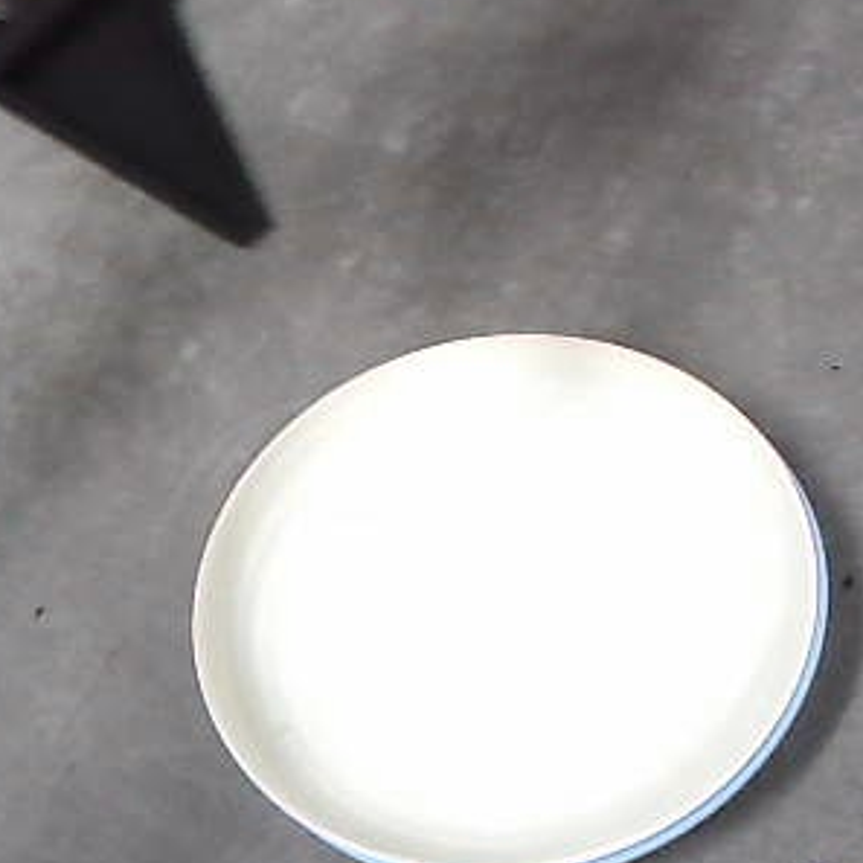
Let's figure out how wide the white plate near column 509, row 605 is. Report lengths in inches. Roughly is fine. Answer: Approximately 8 in
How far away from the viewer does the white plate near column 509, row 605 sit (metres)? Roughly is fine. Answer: Approximately 0.45 m
